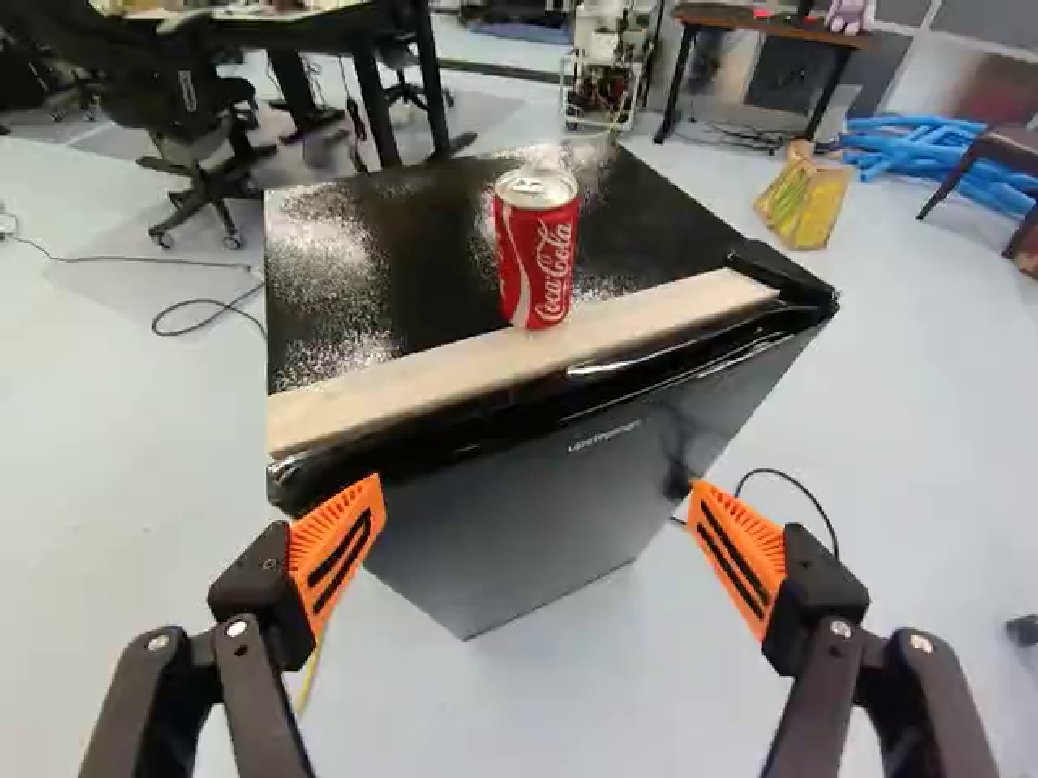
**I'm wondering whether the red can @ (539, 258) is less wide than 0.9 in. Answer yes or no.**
No

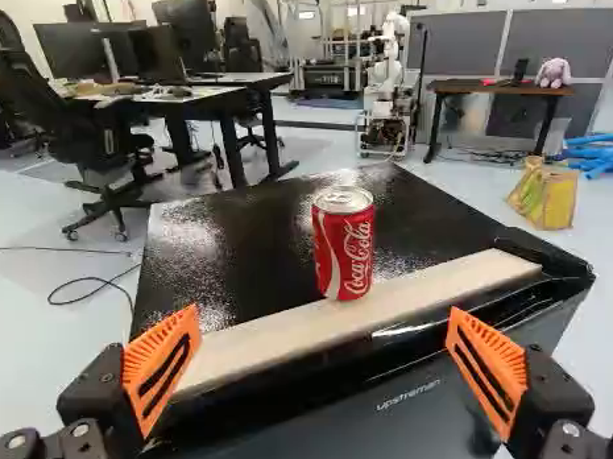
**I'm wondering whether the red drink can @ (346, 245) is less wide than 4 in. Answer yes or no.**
Yes

